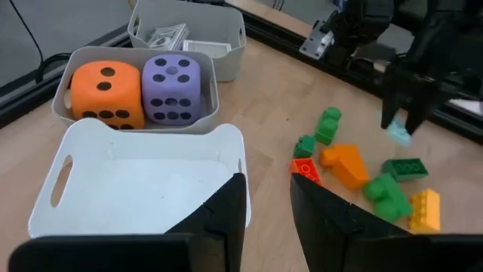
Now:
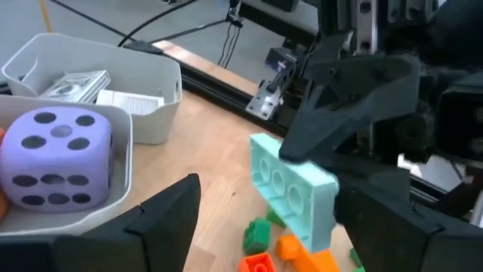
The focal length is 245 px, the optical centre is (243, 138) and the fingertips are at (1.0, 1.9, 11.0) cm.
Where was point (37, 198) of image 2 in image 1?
[161, 114]
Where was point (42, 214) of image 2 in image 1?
[163, 125]
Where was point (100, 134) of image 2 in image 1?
[194, 72]
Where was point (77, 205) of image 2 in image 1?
[183, 120]
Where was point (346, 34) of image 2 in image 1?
out of view
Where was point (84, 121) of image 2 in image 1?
[183, 63]
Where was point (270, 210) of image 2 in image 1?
[316, 131]
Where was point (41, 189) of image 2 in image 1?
[164, 108]
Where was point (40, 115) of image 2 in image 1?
[157, 60]
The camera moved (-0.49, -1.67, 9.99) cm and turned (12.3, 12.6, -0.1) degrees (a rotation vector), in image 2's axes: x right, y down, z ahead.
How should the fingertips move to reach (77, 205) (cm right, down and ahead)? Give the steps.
Match in image 1: (183, 120)
Lens distortion: small
Without the rotation = (183, 120) rotated by (-12.3, -12.6, 0.1) degrees = (121, 174)
Parallax in x = 121 − 77 = 44 px
Pixels from centre = 121 − 243 = -122 px
Depth = (focal length × move right − pixels from centre × move ahead) / parallax = (245 × (-0.49) − (-122) × 9.99) / 44 = (-120.05 − (-1218.78)) / 44 = 1098.73 / 44 = 25.0 cm
Right of the camera ≈ -17.1 cm
Down from the camera ≈ 6.9 cm
From the fingertips = (right, down, depth) − fingertips = (-17.1, 6.9, 25.0) − (1.0, 1.9, 11.0) = (-18.1, 5.0, 14.0) cm
Between the fingers? no
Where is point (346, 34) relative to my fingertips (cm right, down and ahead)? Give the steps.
Match in image 1: out of view, so can't triangulate
Depth by eye ≈ 15.0 cm
Right of the camera = (x − centre x) × depth / focal length = (346 − 243) × 15.0 / 245 = 6.3 cm
Down from the camera = (y − centre y) × depth / focal length = (34 − 138) × 15.0 / 245 = -6.4 cm
From the fingertips = (right, down, depth) − fingertips = (6.3, -6.4, 15.0) − (1.0, 1.9, 11.0) = (5.3, -8.3, 4.0) cm
Between the fingers? no
